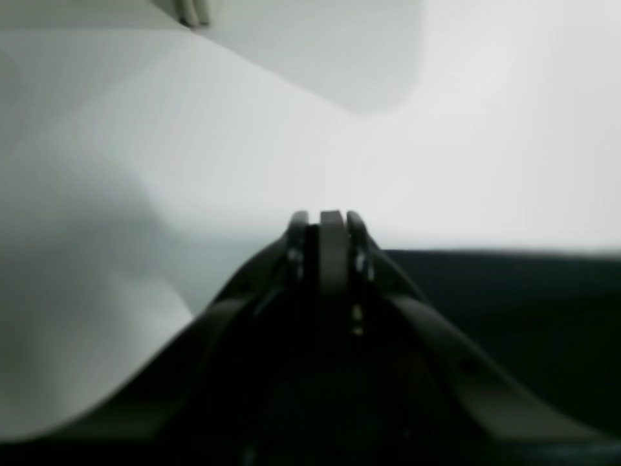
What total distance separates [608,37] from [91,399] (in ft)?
1.557

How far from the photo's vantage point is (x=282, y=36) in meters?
0.301

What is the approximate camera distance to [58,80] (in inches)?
11.31

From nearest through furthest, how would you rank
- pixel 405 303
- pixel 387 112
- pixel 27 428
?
pixel 405 303 < pixel 27 428 < pixel 387 112

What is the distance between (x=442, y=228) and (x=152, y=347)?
0.197 metres

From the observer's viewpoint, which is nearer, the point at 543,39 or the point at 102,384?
the point at 102,384

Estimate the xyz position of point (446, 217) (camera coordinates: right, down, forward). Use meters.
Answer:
(0.093, -0.010, 0.237)

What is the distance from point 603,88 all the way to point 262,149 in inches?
10.91

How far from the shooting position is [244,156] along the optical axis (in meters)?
0.257

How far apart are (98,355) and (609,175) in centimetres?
36.2

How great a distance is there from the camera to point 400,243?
231mm

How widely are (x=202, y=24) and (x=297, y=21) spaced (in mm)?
82

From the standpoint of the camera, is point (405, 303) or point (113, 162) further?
point (113, 162)

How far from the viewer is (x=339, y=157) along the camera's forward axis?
25.5 cm

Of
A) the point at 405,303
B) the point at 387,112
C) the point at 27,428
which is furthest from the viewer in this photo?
the point at 387,112

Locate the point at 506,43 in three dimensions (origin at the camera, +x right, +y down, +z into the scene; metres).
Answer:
(0.167, -0.161, 0.293)

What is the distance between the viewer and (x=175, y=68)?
0.289 meters

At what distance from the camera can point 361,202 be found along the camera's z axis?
24.2 centimetres

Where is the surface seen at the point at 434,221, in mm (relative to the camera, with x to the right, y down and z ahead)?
(84, -8, 236)

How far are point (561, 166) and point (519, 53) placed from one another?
0.359ft

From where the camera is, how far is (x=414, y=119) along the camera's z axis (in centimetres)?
26.7

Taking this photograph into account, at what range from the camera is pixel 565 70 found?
0.281 m

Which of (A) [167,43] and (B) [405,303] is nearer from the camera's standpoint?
(B) [405,303]
